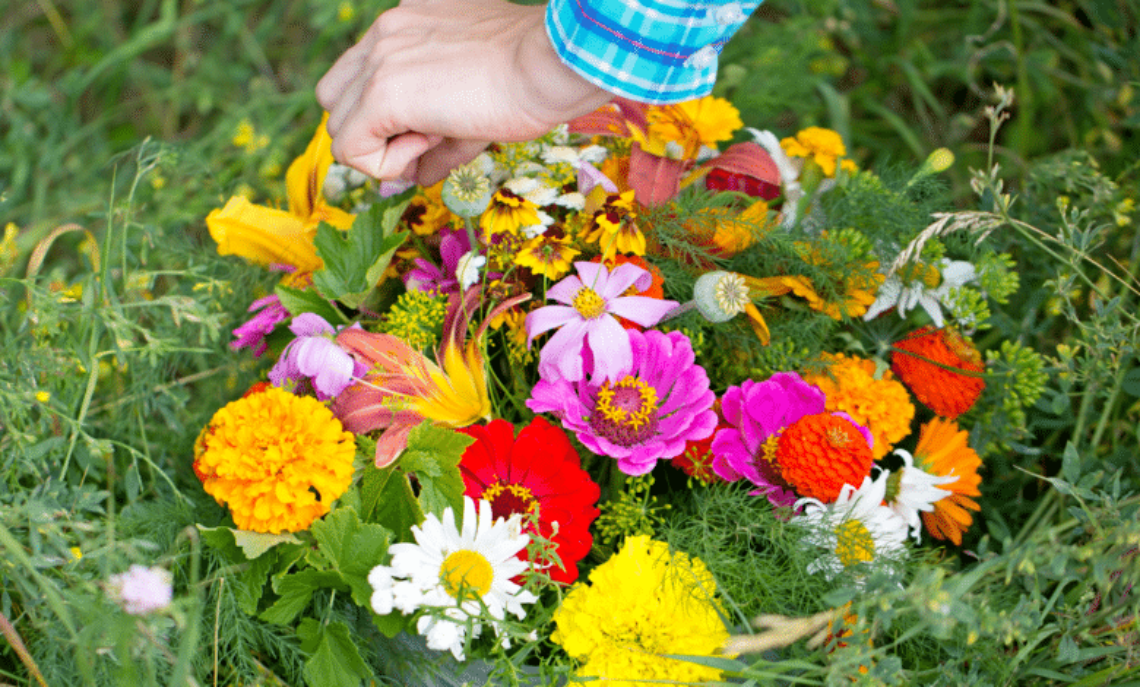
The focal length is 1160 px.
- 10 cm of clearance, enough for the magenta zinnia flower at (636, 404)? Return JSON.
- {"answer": true}
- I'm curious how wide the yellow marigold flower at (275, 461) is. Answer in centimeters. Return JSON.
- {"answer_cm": 6.2}
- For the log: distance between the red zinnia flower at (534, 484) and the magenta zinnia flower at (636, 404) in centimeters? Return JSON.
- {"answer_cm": 5.4}
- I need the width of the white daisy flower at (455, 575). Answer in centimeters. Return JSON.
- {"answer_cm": 6.6}
